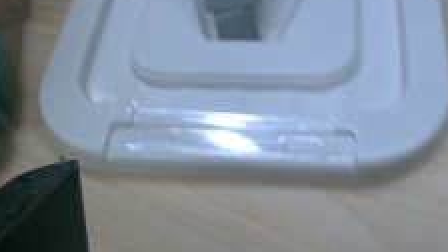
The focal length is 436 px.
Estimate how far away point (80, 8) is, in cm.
21.1
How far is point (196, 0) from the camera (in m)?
0.21
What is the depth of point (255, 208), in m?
0.16
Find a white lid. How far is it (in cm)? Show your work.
Pixel: (248, 56)
Edge pixels: (56, 44), (447, 44)
Size in pixels = 447 - 56 = 391 px
Physical size ≈ 17.1 cm
Depth = focal length · physical size / size in pixels = 436 · 17.1 / 391 = 19.1 cm
